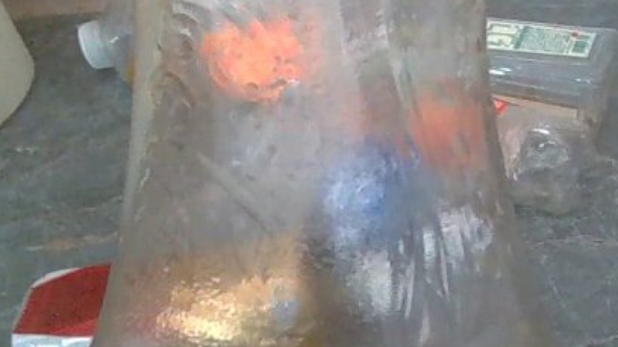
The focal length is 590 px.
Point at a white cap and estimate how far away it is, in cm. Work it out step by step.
Pixel: (99, 56)
Endpoints: (85, 24), (103, 68)
Apparent size = √((103 − 85)² + (68 − 24)²) = 48 px
Actual size ≈ 4.0 cm
Distance from the camera = focal length × actual size / apparent size = 590 × 4.0 / 48 = 49.2 cm
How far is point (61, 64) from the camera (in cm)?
56.7
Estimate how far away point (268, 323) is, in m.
0.060
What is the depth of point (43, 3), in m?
0.656
